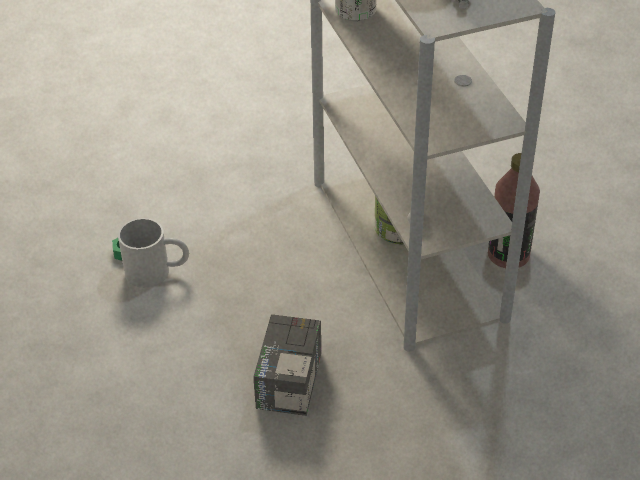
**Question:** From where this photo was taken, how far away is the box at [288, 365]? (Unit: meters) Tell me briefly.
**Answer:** In this image, the depth of the box at [288, 365] is roughly 1.68 m.

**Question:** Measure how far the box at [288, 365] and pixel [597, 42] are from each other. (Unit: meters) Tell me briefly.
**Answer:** The 3D distance between the box at [288, 365] and pixel [597, 42] comes to 1.05 m.

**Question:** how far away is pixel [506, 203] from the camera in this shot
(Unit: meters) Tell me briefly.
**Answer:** The z-distance from the camera to pixel [506, 203] is 1.82 m.

